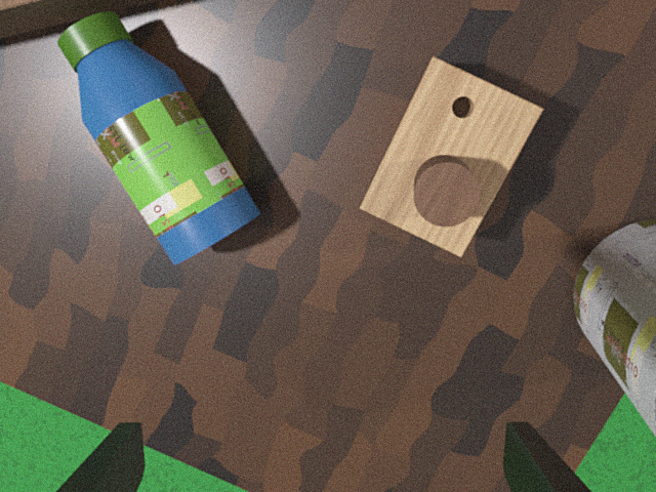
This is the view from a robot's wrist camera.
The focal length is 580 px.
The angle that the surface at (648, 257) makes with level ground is 90°.
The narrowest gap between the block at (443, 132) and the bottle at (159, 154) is 0.05 meters.
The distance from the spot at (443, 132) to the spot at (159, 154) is 0.12 meters.
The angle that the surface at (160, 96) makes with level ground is 52°.
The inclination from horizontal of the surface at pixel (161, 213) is 16°.
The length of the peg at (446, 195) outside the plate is 0.03 meters.
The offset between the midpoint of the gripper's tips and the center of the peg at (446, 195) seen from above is 0.03 meters.
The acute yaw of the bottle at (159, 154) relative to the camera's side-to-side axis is 59°.
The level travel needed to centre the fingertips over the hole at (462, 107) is 0.06 meters.
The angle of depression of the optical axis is 73°.
